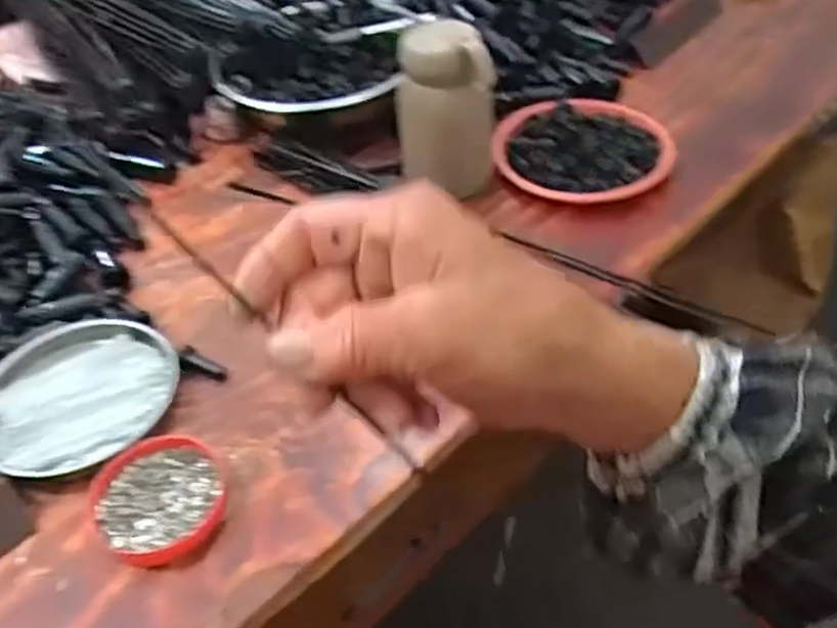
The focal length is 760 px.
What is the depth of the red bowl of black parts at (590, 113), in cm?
70.7
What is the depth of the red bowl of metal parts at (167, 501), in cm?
46.5
